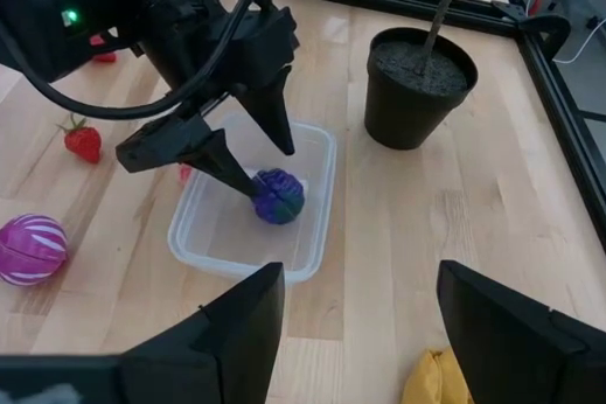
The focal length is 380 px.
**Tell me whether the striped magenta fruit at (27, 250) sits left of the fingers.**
Yep

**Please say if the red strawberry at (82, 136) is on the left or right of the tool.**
left

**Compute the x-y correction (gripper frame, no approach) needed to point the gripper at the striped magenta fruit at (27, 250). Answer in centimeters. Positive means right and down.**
(-22.7, 6.7)

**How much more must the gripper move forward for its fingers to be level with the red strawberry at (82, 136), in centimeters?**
26.4

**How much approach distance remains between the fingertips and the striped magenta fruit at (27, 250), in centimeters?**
15.0

